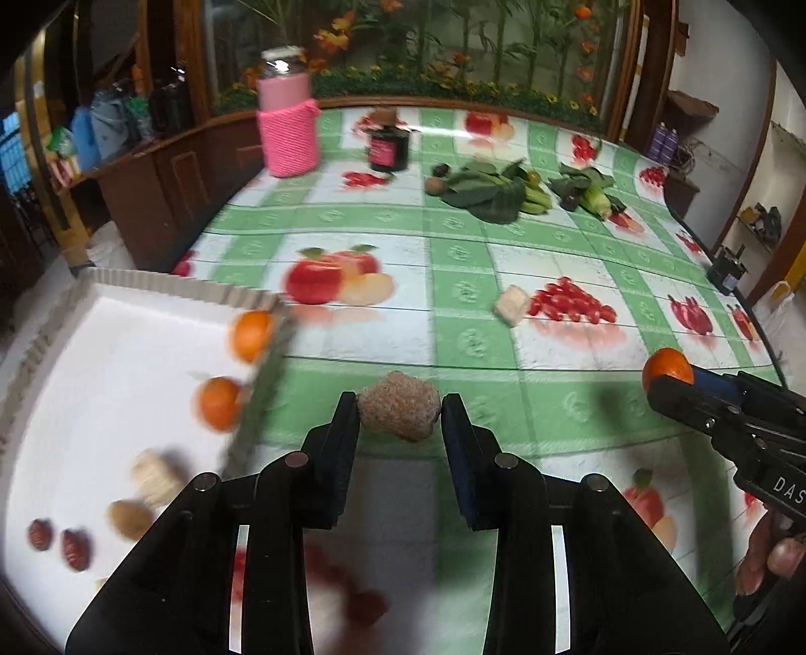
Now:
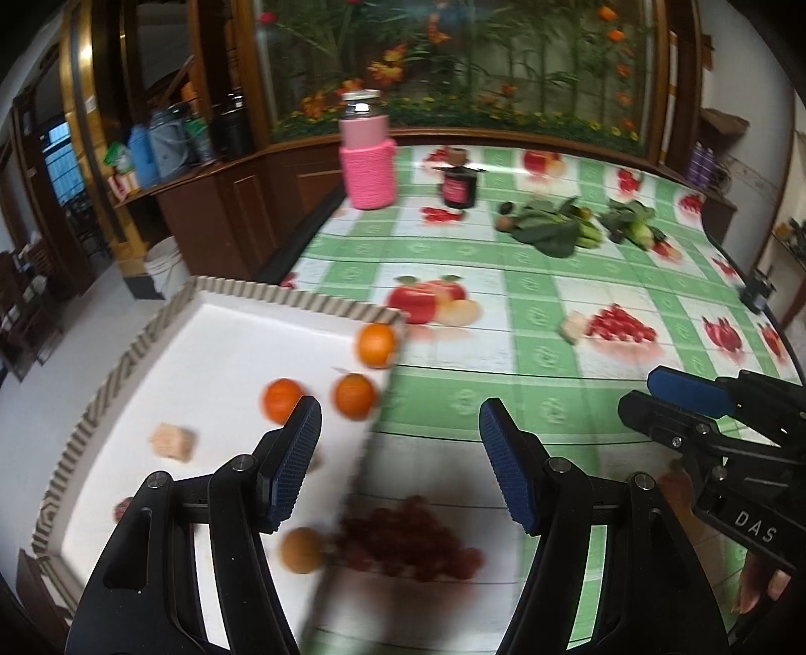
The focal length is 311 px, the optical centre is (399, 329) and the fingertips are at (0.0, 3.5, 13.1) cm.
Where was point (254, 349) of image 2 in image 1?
[138, 346]
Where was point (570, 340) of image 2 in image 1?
[506, 321]
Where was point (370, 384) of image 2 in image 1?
[236, 387]
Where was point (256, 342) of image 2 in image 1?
[142, 338]
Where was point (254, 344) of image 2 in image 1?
[140, 340]
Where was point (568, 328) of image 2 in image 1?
[505, 307]
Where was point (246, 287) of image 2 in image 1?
[135, 277]
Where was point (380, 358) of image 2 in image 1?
[251, 355]
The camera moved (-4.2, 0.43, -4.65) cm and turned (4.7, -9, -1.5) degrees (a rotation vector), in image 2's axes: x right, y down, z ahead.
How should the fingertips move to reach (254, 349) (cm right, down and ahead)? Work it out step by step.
In image 1: (138, 346)
Lens distortion: too large to triangulate
Depth by eye ≈ 24.9 cm
Right of the camera ≈ -12.6 cm
Down from the camera ≈ 1.7 cm
Offset = (right, down, depth) - fingertips = (-12.6, 1.7, 24.9) - (0.0, 3.5, 13.1) = (-12.6, -1.8, 11.8) cm
Between the fingers? no
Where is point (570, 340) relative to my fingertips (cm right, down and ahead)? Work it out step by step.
In image 1: (506, 321)
Lens distortion: too large to triangulate
Depth by eye ≈ 24.8 cm
Right of the camera ≈ 15.2 cm
Down from the camera ≈ 0.9 cm
Offset = (right, down, depth) - fingertips = (15.2, 0.9, 24.8) - (0.0, 3.5, 13.1) = (15.2, -2.6, 11.7) cm
Between the fingers? no
